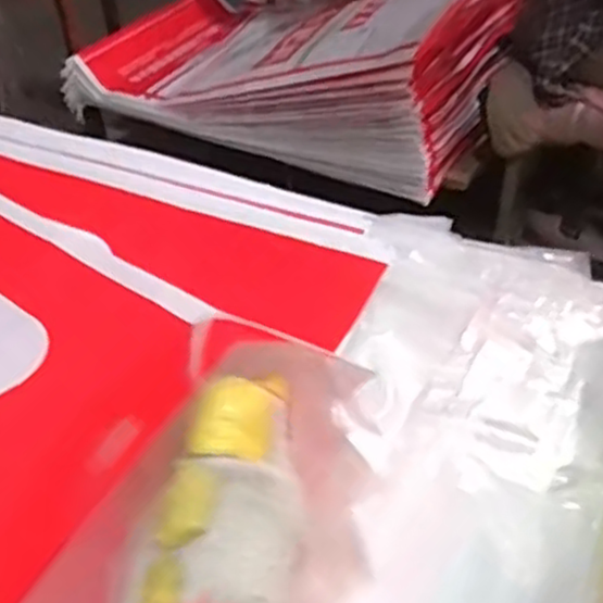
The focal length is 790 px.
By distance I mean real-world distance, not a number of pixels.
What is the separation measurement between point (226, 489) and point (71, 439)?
0.610 feet

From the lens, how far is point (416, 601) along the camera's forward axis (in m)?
0.394

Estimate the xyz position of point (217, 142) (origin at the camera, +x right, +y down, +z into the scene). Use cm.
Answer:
(-19.2, -36.4, 179.6)

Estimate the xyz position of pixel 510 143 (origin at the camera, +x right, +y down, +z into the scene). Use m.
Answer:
(0.397, -0.300, 1.522)

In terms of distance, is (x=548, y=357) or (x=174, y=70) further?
(x=174, y=70)

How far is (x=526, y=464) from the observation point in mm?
459

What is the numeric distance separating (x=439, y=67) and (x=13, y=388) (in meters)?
1.282

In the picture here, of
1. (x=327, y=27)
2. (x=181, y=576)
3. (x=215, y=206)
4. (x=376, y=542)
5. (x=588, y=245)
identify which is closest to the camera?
(x=181, y=576)

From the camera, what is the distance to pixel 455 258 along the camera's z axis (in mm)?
604

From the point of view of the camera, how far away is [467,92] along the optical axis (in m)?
1.650

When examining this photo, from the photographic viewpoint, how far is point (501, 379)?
1.691ft

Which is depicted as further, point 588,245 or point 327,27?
point 588,245

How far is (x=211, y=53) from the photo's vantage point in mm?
2079

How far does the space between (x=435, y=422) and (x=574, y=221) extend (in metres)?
1.536

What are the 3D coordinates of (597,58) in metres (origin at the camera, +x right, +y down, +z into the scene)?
(0.502, -0.414, 1.368)

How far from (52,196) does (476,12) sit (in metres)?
1.211

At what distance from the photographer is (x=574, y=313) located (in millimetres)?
568

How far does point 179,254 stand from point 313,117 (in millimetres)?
1096

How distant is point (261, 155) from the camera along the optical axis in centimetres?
174.5

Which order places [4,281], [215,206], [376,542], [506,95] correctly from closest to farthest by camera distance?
[376,542]
[4,281]
[215,206]
[506,95]

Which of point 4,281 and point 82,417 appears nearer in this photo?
point 82,417

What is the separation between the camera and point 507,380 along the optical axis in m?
0.515

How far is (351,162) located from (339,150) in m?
0.035
